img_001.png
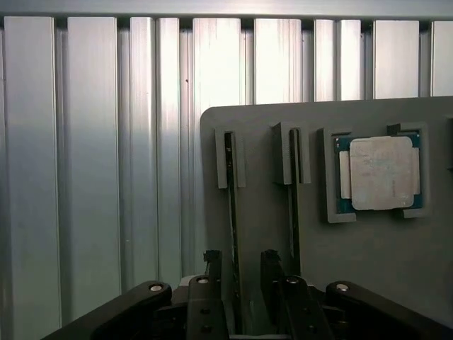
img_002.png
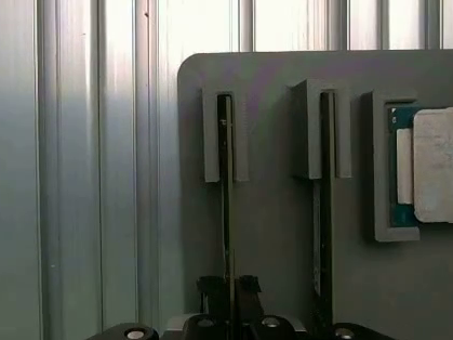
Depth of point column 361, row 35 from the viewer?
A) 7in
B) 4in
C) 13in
A) 7in
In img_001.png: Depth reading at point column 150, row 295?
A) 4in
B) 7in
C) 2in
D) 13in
A) 4in
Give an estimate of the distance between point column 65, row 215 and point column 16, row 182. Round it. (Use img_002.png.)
1in
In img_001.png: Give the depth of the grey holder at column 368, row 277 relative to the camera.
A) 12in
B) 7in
B) 7in
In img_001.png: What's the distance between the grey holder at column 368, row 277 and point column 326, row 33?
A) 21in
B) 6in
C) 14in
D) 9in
B) 6in
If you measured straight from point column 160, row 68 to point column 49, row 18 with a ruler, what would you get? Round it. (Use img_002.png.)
2in
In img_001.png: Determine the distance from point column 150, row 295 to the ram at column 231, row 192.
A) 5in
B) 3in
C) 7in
B) 3in
